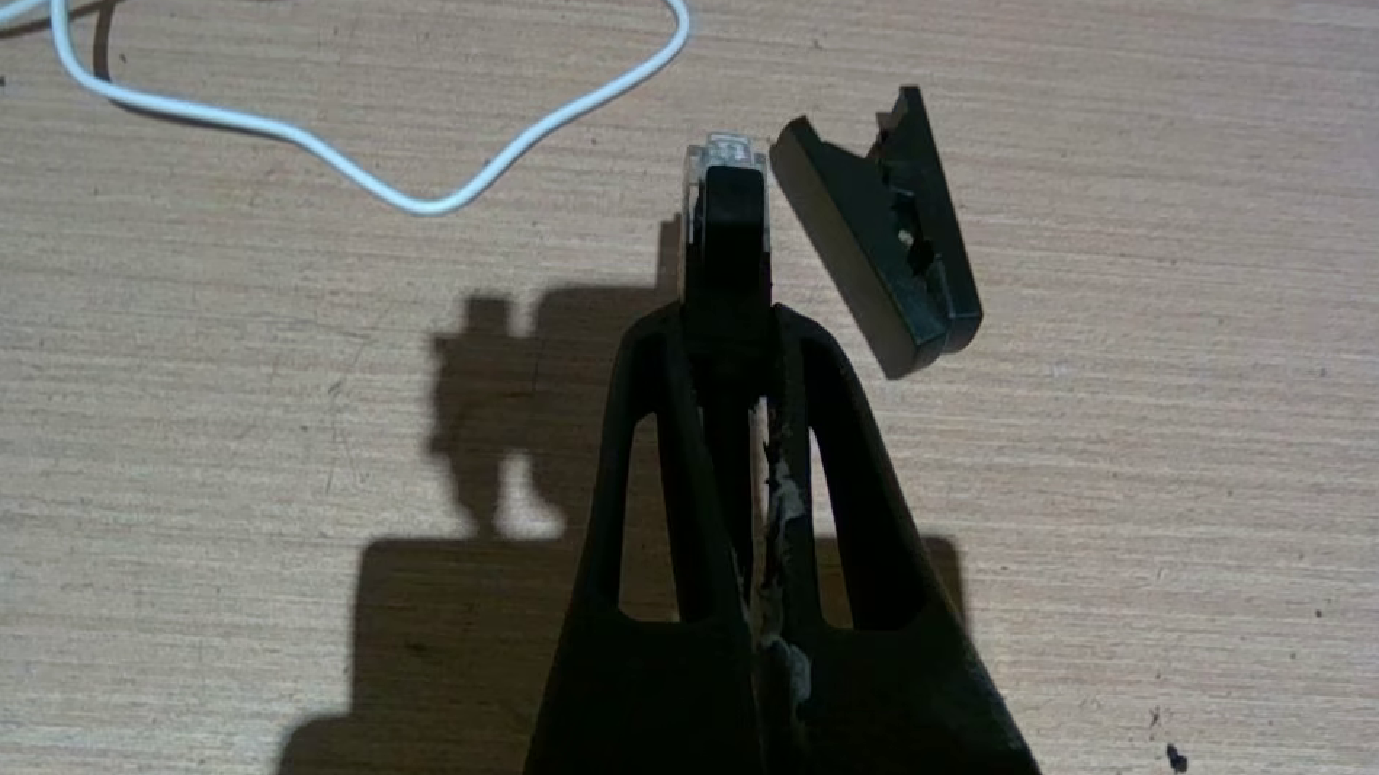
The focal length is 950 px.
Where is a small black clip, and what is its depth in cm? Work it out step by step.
Position in the image: (878, 234)
Edge pixels: (853, 153), (916, 370)
Size in the image = sqrt((916 - 853)^2 + (370 - 153)^2) = 226 px
Actual size ≈ 4.5 cm
Depth = focal length * actual size / size in the image = 950 * 4.5 / 226 = 18.9 cm
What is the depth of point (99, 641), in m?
0.169
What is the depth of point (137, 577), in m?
0.173
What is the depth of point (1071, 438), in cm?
19.6
